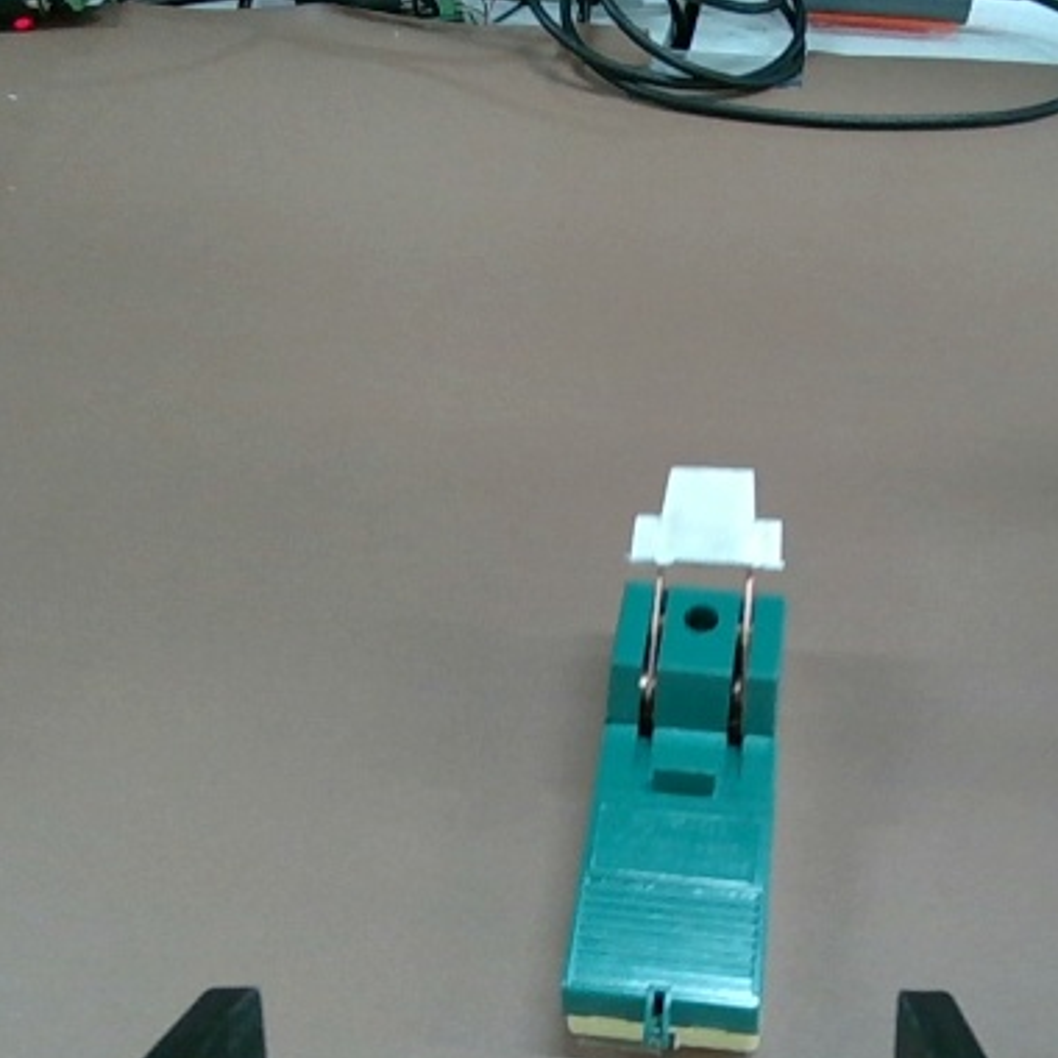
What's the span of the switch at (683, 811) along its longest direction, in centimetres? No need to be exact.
approximately 14 centimetres
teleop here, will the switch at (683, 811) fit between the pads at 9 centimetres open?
yes
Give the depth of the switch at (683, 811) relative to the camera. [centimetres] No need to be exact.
approximately 25 centimetres
